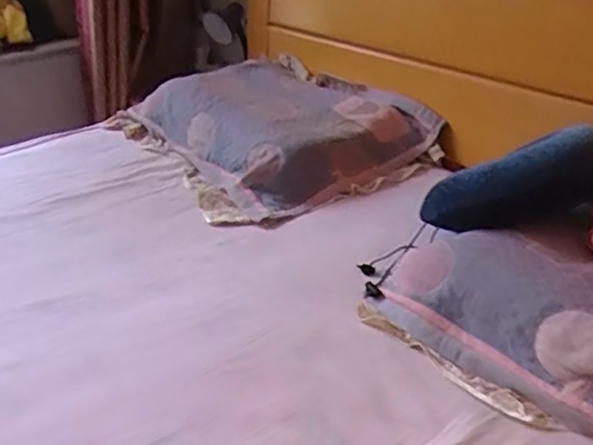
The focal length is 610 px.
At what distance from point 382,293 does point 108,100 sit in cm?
144.3

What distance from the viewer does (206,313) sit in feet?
2.911

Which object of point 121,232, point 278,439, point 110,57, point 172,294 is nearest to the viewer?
point 278,439

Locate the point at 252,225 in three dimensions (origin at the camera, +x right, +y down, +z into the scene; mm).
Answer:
(-82, 5, 1130)

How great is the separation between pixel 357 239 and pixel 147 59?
1.276 m

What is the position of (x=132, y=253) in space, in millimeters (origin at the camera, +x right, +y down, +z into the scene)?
(-279, 53, 1044)

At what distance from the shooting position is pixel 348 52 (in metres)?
1.479

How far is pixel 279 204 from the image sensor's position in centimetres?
115.6

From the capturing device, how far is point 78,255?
3.434 feet

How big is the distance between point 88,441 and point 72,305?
11.17 inches

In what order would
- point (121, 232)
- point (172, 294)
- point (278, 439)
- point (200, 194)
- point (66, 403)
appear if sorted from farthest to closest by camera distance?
point (200, 194) > point (121, 232) > point (172, 294) > point (66, 403) > point (278, 439)

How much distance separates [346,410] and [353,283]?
0.251m

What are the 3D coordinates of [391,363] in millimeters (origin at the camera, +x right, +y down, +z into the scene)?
(120, 177, 770)

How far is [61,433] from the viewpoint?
28.21 inches

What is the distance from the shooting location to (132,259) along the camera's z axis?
40.34 inches

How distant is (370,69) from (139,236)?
0.737 m

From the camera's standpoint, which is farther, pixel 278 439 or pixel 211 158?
pixel 211 158

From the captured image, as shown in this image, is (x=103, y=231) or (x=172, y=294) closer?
(x=172, y=294)

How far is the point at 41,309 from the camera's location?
0.923m

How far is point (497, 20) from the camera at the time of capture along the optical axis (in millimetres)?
1917

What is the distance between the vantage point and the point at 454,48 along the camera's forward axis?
1.992 meters

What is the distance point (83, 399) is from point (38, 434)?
6.3cm

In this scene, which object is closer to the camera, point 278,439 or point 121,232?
point 278,439
